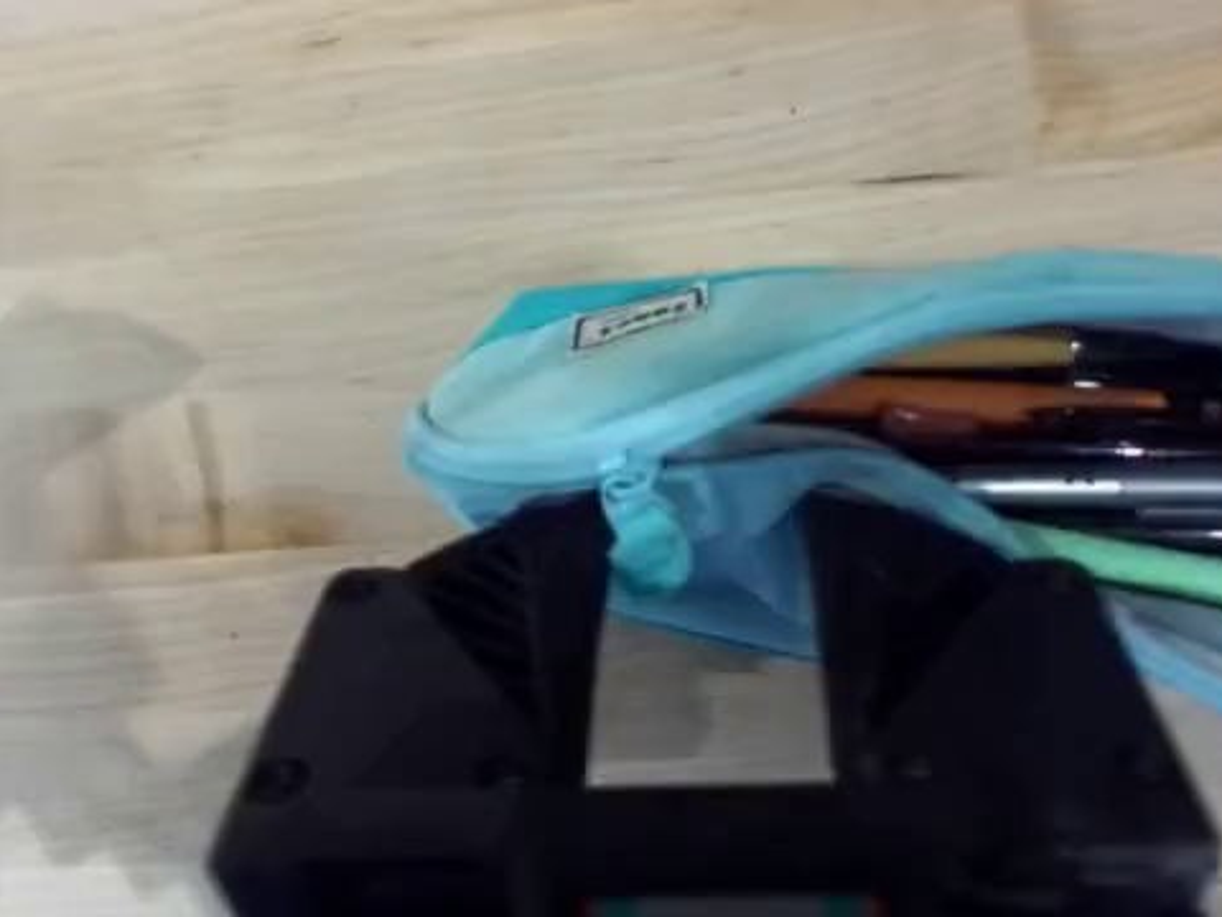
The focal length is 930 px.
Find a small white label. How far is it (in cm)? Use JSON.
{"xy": [627, 319], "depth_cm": 22.8}
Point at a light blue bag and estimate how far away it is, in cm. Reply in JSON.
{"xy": [612, 390], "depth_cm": 20.1}
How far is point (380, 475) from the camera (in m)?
0.270
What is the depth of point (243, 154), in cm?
27.2
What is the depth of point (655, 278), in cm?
24.5
